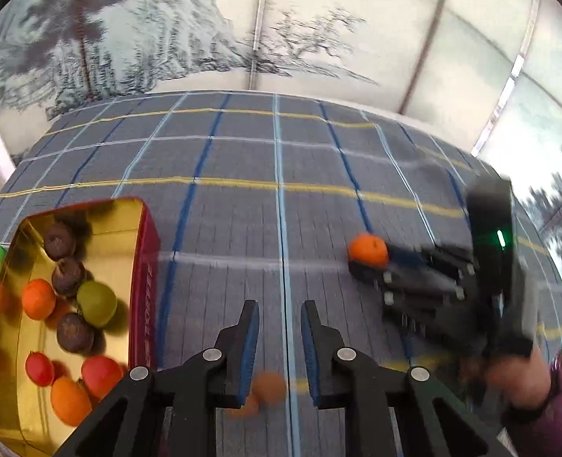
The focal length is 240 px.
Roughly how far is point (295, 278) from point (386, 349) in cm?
10.6

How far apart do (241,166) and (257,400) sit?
264mm

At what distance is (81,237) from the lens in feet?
0.66

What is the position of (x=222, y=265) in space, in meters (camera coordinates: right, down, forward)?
(-0.053, 0.033, 0.213)

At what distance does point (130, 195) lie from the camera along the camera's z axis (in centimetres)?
25.3

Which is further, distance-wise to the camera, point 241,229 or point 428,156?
point 428,156

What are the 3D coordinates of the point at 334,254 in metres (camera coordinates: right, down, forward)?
(0.054, 0.025, 0.239)

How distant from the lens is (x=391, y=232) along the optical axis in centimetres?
27.1

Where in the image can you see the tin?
(147, 278)

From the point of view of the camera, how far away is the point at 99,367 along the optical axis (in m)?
0.11

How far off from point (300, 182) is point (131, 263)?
0.21 meters

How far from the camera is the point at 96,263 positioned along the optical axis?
19.0 cm

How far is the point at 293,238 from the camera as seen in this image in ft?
0.80

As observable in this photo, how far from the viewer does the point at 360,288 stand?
0.22 metres

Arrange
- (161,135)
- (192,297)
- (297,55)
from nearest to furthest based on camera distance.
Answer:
1. (192,297)
2. (161,135)
3. (297,55)

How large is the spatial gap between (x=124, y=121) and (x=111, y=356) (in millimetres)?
427

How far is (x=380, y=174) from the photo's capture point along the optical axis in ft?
1.14

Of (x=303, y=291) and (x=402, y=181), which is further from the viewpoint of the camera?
(x=402, y=181)
